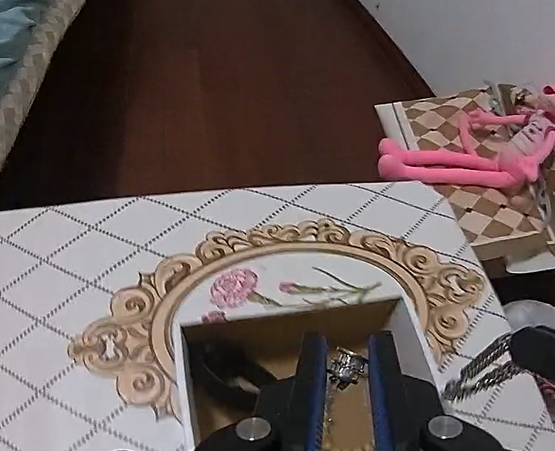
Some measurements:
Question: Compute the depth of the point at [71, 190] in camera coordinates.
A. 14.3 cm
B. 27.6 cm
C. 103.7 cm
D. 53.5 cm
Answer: C.

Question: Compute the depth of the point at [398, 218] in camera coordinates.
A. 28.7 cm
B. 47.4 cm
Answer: B.

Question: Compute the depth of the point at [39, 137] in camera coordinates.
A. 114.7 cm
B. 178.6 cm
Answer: A.

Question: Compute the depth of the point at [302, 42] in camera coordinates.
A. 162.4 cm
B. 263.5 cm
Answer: A.

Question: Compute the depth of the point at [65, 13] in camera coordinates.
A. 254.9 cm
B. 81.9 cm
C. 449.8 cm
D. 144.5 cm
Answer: B.

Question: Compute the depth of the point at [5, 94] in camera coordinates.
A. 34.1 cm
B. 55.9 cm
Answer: B.

